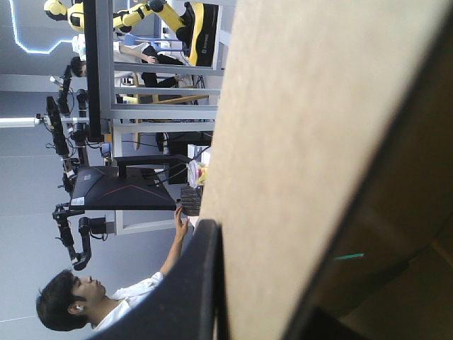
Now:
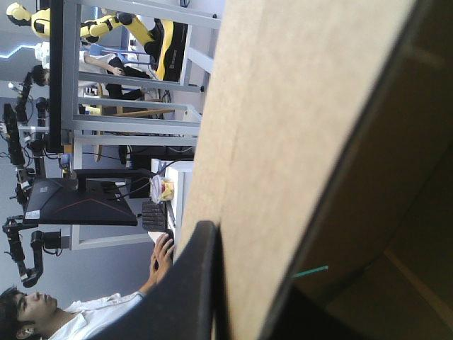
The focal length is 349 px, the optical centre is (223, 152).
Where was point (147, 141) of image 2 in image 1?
[183, 127]
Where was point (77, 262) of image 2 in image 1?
[123, 246]
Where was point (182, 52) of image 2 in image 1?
[213, 36]
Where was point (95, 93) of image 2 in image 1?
[132, 83]
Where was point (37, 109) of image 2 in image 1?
[78, 101]
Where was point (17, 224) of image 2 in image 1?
[65, 211]
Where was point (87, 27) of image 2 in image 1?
[120, 17]
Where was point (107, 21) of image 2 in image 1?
[138, 10]
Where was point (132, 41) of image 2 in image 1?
[164, 29]
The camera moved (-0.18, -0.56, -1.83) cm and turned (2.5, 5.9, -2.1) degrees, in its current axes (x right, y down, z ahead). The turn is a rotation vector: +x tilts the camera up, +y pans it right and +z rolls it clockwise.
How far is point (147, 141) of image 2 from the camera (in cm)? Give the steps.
Same point in image 1: (183, 127)
Lens distortion: small
With the camera's turn undone = (183, 127) rotated by (-2.5, -5.9, 2.1) degrees = (147, 140)
Shift in y = 140 - 141 = -1 px, too small to triangulate
Depth ≈ 233.2 cm
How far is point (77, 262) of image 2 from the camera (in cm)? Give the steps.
Same point in image 1: (123, 246)
Lens distortion: small
With the camera's turn undone = (123, 246) rotated by (-2.5, -5.9, 2.1) degrees = (77, 262)
Shift in x = 77 - 77 = 0 px, too small to triangulate
Depth ≈ 315.8 cm
